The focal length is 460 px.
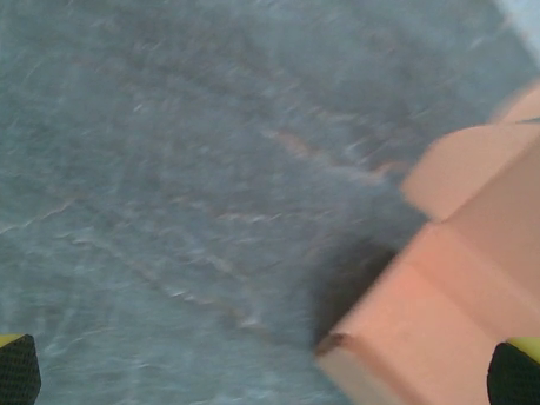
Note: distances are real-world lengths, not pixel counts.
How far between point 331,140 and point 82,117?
0.492 feet

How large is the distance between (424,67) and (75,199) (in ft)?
0.944

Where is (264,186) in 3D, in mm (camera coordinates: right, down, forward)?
(-3, -9, 252)

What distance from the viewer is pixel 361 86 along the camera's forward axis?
31.4 cm

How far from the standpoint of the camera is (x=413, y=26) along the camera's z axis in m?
0.365

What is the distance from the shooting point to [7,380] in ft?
0.275

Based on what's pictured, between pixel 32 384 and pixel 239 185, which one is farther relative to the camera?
pixel 239 185

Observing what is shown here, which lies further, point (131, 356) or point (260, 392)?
point (260, 392)

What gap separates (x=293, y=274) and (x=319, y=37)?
0.504 ft

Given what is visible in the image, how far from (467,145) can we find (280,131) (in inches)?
3.90

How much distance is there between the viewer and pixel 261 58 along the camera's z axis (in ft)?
0.867

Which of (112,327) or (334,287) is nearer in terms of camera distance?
(112,327)

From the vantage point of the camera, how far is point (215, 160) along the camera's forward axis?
235 mm

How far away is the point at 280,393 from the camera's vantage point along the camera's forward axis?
239mm

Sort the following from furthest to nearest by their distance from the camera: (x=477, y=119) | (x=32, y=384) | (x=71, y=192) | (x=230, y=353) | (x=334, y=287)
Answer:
(x=477, y=119) > (x=334, y=287) > (x=230, y=353) > (x=71, y=192) > (x=32, y=384)

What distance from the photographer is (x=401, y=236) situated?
1.037ft

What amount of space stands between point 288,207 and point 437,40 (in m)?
0.226

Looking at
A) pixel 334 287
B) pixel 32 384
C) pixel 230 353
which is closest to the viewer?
pixel 32 384

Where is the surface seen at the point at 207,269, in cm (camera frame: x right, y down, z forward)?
(-3.0, 3.2, 22.4)

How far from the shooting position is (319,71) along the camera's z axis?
292 millimetres

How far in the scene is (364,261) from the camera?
29.0 cm

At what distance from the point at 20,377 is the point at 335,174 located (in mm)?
223

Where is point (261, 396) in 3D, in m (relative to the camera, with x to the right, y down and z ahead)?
(-0.004, 0.096, 0.232)
